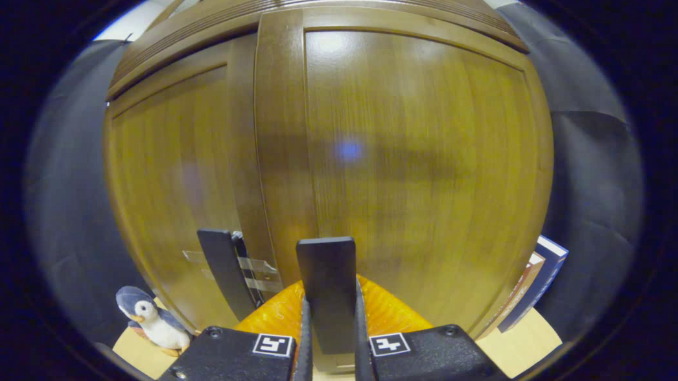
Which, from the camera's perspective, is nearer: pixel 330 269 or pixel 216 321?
pixel 330 269

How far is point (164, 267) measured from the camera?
18.4 cm

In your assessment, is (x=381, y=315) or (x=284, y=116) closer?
(x=381, y=315)

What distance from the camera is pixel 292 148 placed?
132 millimetres

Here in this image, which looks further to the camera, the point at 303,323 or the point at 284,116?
the point at 284,116

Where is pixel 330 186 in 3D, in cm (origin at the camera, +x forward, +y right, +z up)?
(14.1, -0.5, 0.3)

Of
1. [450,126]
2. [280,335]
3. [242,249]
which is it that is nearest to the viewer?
[280,335]

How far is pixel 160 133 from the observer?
0.138 metres

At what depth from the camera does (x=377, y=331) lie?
7.2 cm

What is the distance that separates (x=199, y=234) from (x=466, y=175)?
0.677ft

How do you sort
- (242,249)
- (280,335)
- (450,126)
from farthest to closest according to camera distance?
(242,249)
(450,126)
(280,335)

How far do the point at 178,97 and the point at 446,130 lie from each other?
0.753 ft

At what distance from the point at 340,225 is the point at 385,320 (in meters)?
0.083

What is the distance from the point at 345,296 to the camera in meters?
0.108

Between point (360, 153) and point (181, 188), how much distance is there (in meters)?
0.163

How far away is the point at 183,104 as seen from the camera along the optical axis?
0.433ft

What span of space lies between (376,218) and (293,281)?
0.093m

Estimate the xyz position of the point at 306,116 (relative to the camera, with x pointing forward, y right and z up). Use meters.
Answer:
(0.127, -0.021, 0.055)

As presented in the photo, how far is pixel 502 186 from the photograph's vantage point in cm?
14.4

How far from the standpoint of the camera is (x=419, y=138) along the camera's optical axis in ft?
0.441

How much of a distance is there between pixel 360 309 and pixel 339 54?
0.182 metres

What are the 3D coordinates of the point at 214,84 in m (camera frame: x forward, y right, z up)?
(0.129, -0.101, 0.102)

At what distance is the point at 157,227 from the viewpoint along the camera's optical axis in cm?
16.5
